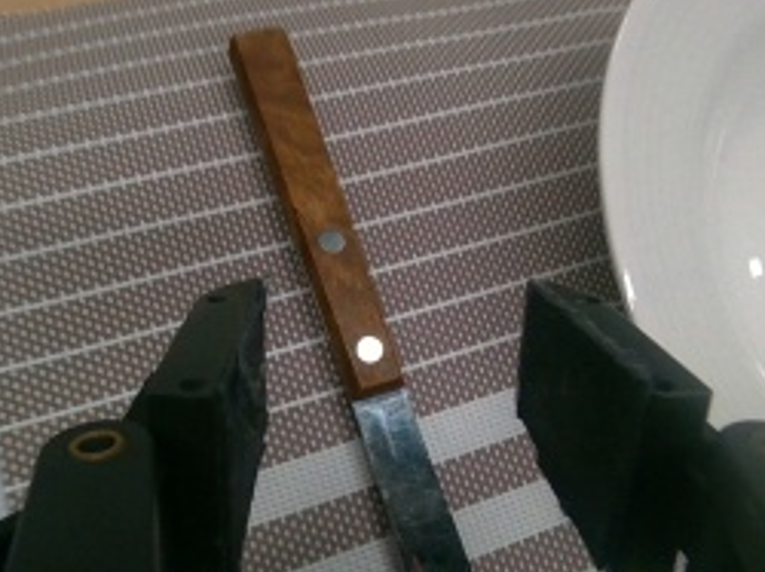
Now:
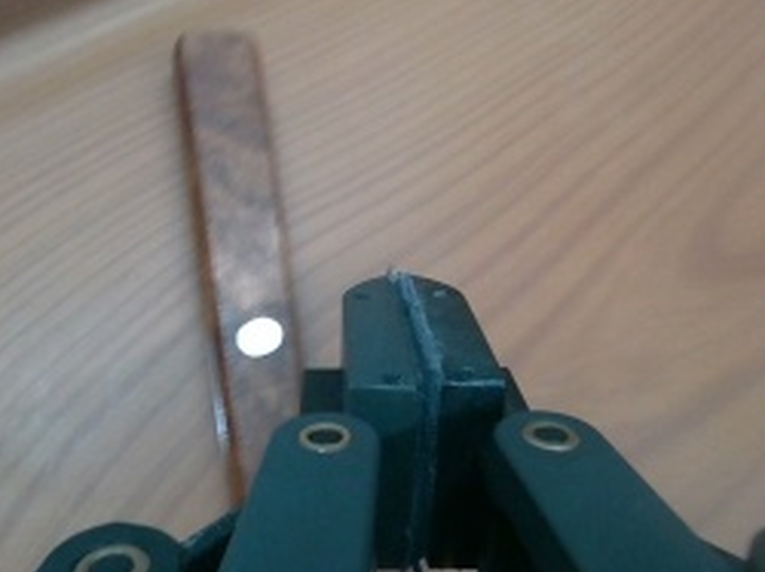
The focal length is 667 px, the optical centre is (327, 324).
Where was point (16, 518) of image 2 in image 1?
out of view
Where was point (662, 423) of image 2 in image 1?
out of view
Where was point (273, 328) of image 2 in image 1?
moved
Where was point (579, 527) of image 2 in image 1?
on the gripper
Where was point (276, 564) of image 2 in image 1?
on the gripper
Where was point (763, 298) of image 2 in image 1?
out of view
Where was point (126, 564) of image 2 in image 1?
on the gripper
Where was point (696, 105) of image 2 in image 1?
out of view
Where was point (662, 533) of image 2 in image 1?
on the gripper
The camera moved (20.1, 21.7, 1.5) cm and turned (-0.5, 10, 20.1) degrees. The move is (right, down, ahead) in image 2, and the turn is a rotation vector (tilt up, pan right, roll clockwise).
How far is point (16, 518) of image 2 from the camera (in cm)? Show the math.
Same point in image 1: out of view, so can't triangulate
Depth ≈ 9.9 cm
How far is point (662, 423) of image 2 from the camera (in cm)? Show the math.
Same point in image 1: out of view, so can't triangulate
Depth ≈ 12.7 cm
